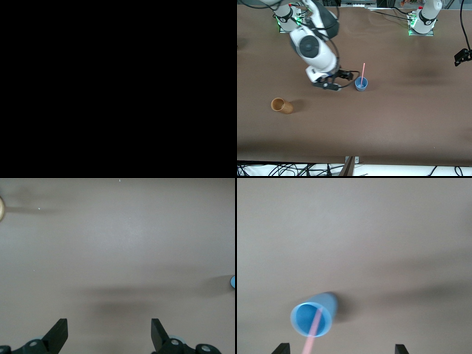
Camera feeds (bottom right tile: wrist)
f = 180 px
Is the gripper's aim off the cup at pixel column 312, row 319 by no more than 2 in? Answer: no
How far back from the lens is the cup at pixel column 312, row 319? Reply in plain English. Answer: Maybe 17.1 in.
